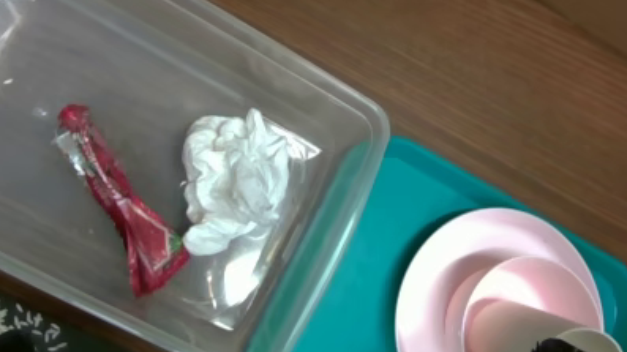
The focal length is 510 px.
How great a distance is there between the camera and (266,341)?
316mm

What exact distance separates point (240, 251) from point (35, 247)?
14.6 centimetres

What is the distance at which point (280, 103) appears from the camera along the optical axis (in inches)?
15.69

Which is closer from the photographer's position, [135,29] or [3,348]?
[3,348]

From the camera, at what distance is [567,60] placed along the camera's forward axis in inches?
19.51

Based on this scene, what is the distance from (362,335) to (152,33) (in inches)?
11.20

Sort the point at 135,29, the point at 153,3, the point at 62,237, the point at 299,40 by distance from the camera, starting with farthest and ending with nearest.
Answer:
the point at 299,40, the point at 135,29, the point at 62,237, the point at 153,3

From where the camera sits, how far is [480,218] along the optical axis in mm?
423

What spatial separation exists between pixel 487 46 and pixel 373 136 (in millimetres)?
216

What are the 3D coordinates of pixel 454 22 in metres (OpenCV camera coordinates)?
(0.126, -0.138, 0.470)

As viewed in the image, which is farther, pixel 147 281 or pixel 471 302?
pixel 471 302

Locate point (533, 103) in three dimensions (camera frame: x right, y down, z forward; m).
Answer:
(0.200, -0.066, 0.479)

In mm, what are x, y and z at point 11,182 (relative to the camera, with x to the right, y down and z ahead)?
(-214, 4, 352)

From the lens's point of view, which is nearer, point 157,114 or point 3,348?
point 3,348

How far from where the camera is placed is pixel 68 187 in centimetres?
36.2

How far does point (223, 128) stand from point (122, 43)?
4.41 inches

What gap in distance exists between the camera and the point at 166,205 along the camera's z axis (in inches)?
14.88

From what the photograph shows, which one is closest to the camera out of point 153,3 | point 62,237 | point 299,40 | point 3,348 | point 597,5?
point 3,348

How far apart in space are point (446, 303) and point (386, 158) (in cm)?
12.6

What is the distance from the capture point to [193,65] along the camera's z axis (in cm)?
39.5

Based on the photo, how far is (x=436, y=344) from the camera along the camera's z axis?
1.325 ft

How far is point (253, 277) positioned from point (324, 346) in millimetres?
77

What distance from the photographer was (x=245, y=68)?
0.37 meters
